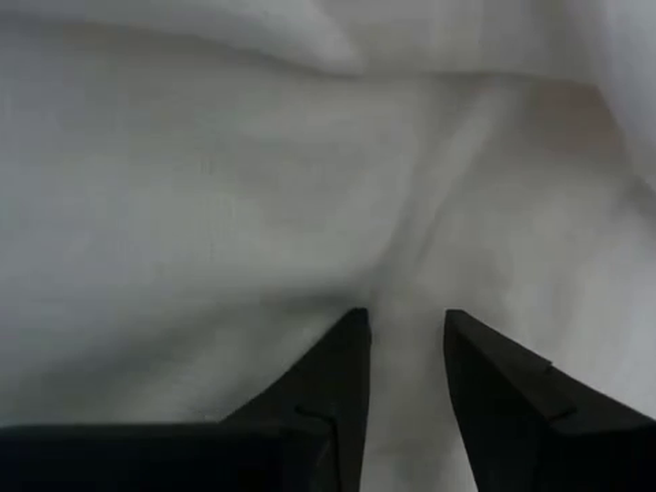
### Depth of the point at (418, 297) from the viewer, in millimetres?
About 118 millimetres

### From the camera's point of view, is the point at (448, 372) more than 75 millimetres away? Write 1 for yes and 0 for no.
1

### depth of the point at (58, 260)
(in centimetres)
About 9.5 centimetres

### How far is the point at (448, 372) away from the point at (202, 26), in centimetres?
About 9.0 centimetres

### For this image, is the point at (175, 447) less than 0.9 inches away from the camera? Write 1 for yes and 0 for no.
0

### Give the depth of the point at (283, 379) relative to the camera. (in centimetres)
About 6.8 centimetres

